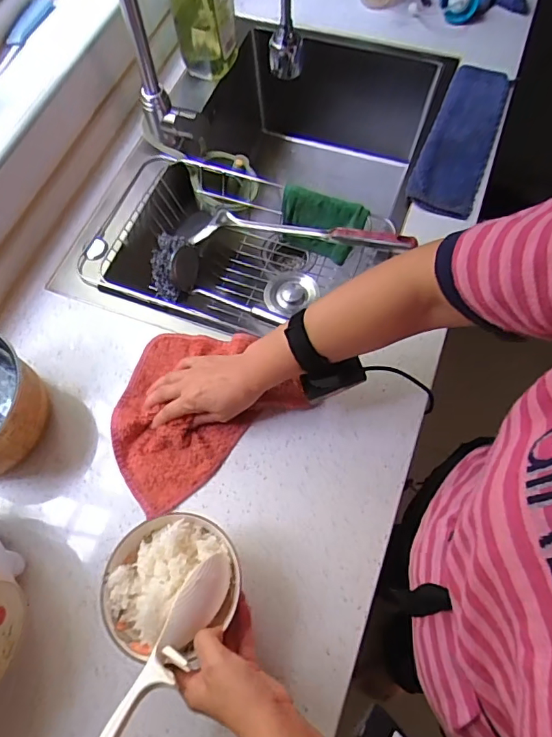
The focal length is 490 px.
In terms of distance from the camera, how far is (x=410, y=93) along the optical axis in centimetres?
104.7

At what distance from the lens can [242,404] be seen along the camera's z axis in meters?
0.557

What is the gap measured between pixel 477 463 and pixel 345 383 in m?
0.155

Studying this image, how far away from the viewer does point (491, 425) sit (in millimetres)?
637

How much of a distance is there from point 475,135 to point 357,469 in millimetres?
568

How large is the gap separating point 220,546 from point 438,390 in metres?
0.343

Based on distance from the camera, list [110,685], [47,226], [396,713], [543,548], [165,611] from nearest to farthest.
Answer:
[543,548] < [165,611] < [110,685] < [47,226] < [396,713]

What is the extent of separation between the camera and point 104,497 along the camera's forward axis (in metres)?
0.577

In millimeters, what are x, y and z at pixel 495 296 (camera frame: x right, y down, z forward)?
(155, -51, 351)

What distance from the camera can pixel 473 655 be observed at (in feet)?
1.149

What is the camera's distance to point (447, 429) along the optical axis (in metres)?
0.649

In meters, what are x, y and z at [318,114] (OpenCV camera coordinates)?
(0.097, -0.579, 1.131)

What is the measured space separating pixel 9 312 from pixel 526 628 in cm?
69.6

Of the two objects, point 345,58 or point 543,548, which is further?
point 345,58

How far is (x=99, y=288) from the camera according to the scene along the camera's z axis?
707 millimetres

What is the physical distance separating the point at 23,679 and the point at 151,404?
0.314 meters

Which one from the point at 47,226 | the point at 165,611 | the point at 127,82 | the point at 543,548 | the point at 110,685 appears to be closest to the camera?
the point at 543,548

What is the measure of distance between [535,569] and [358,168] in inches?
39.10

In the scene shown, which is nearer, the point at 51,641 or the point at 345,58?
the point at 51,641

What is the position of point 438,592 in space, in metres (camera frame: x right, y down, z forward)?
(0.138, 0.190, 0.421)

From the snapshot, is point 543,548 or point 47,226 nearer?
point 543,548

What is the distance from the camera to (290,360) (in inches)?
19.94

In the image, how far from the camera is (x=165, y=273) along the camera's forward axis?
2.354 ft
